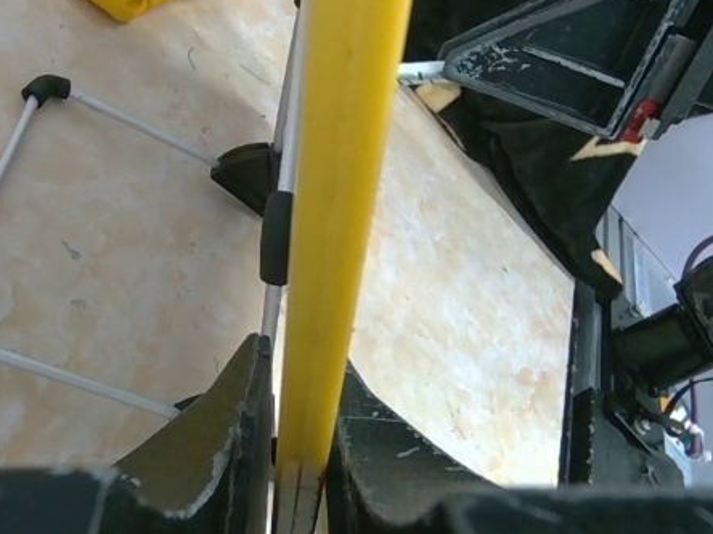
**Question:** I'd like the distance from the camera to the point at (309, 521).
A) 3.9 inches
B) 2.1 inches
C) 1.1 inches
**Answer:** A) 3.9 inches

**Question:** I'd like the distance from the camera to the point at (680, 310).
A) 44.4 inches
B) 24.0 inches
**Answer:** B) 24.0 inches

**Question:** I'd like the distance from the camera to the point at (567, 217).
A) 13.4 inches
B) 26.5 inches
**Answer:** B) 26.5 inches

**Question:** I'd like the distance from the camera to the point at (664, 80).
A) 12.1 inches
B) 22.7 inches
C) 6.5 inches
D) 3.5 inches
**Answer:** A) 12.1 inches

